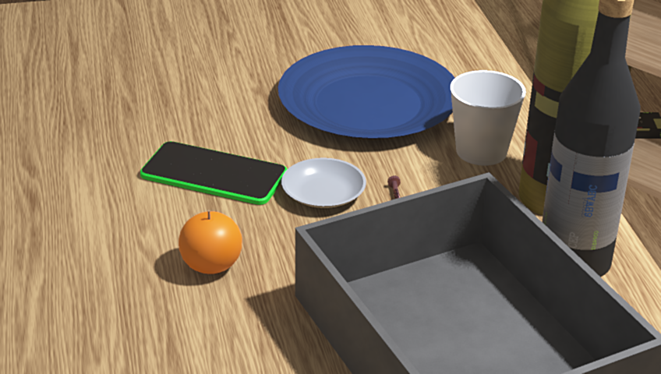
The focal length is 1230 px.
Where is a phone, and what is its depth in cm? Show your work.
Position in the image: (213, 172)
Opposite edges: (150, 159), (278, 186)
Size in the image = √((278 - 150)² + (186 - 159)²) = 131 px
Actual size ≈ 15.4 cm
Depth = focal length × actual size / size in the image = 1230 × 15.4 / 131 = 144.6 cm
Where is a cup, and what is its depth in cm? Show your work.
Position in the image: (485, 125)
Opposite edges: (487, 71), (487, 164)
Size in the image = 164 - 71 = 93 px
Actual size ≈ 10.9 cm
Depth = focal length × actual size / size in the image = 1230 × 10.9 / 93 = 144.2 cm
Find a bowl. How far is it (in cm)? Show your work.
Position in the image: (323, 182)
Opposite edges: (282, 183), (365, 183)
Size in the image = 365 - 282 = 83 px
Actual size ≈ 9.2 cm
Depth = focal length × actual size / size in the image = 1230 × 9.2 / 83 = 136.3 cm
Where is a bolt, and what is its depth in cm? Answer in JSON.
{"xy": [394, 185], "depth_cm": 136.1}
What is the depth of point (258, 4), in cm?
174.0
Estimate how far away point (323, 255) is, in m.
1.136
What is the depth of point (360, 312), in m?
1.074
